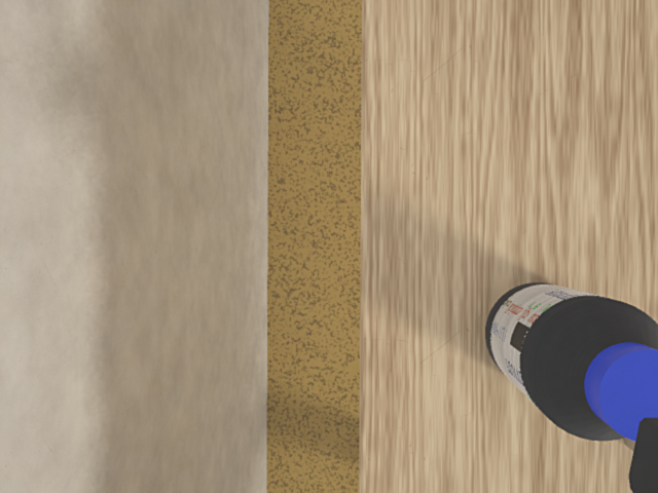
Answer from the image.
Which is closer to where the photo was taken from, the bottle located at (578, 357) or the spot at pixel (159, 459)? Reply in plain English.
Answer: I'd say the bottle located at (578, 357).
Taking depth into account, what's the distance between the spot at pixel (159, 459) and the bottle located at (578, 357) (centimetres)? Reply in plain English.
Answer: Just about 51.7 cm.
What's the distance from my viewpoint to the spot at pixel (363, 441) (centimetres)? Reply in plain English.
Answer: 31.6 cm or so.
